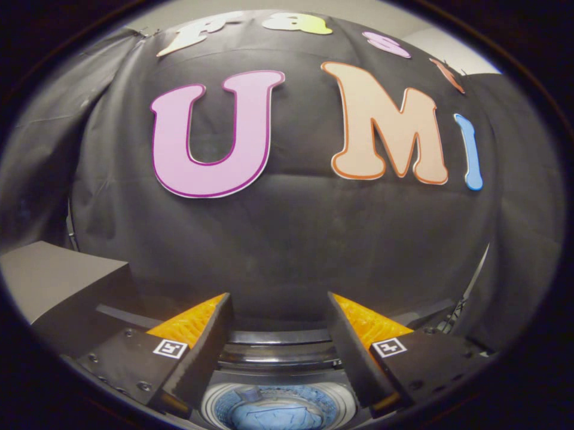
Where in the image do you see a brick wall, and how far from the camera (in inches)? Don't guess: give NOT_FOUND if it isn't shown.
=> NOT_FOUND
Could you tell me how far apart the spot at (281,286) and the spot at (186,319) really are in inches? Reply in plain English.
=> Looks like 11.9 inches.
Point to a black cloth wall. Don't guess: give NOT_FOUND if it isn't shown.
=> (285,239)
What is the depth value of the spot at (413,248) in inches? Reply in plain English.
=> The spot at (413,248) sits about 15.0 inches away.
